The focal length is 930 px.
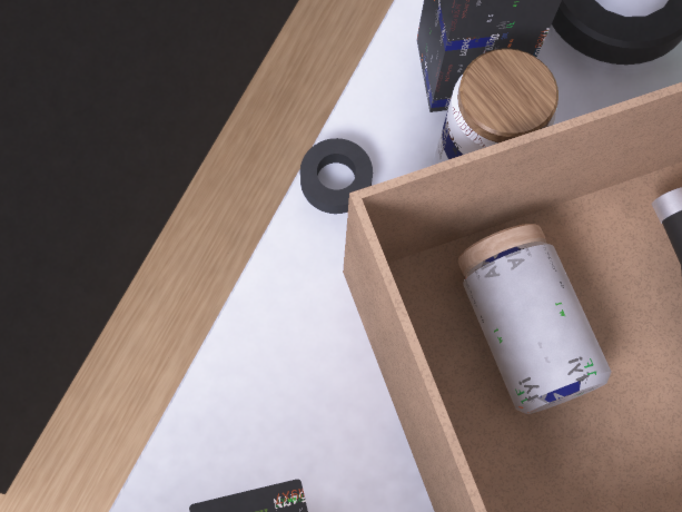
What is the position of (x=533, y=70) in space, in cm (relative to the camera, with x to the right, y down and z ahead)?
(13.2, -12.8, 64.4)

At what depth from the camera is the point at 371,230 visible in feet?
1.912

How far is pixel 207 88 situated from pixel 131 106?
26.4 cm

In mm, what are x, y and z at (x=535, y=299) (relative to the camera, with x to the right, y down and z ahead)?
(139, 31, 668)

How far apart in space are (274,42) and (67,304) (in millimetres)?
650

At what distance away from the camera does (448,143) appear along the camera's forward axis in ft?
2.256

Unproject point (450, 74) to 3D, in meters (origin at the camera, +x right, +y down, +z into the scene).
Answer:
(0.086, -0.144, 0.737)

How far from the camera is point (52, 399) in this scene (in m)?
1.447

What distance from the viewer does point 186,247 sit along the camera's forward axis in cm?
157.3

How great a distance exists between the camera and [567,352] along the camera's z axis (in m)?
0.657

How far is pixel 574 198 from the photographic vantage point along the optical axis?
0.772 meters

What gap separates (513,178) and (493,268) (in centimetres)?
6.8

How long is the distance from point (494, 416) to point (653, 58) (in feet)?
1.130

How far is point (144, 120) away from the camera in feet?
4.232

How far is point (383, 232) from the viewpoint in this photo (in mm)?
671

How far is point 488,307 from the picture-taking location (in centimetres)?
68.4
